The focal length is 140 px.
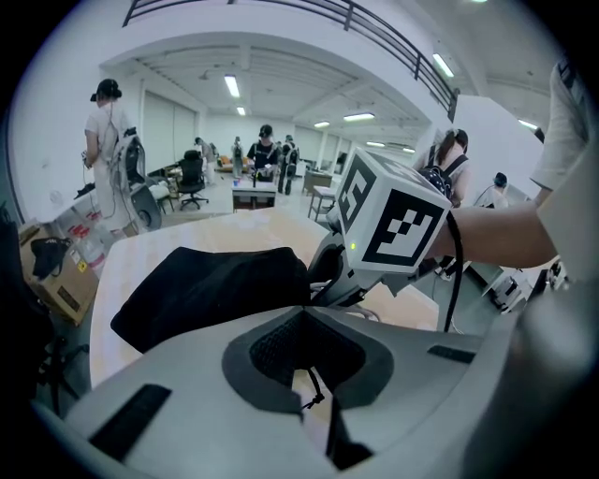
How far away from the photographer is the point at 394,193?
0.071 meters

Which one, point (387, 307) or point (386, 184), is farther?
point (387, 307)

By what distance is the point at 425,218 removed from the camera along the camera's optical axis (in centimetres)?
7.7

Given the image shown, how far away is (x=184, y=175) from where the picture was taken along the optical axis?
2.346 m

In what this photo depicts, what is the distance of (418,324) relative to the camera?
0.243m

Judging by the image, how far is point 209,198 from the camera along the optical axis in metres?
2.994

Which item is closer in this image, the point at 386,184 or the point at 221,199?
the point at 386,184

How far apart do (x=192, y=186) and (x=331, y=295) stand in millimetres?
3375

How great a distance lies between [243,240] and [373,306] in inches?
14.66

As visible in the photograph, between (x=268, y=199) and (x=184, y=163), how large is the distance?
217.8 cm

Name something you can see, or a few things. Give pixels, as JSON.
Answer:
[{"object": "bag", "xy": [205, 284]}]

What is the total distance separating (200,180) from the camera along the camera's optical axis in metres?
2.610

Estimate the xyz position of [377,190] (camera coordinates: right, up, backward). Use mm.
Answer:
(42, 26, -72)

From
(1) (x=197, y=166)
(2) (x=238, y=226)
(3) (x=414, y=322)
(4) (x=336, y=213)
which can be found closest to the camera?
(4) (x=336, y=213)

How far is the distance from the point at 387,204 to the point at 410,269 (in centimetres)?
6.5

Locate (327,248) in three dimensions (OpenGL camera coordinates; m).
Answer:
(0.034, -0.015, -0.193)

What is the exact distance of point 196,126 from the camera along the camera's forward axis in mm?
3607

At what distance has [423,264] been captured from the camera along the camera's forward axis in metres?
0.142
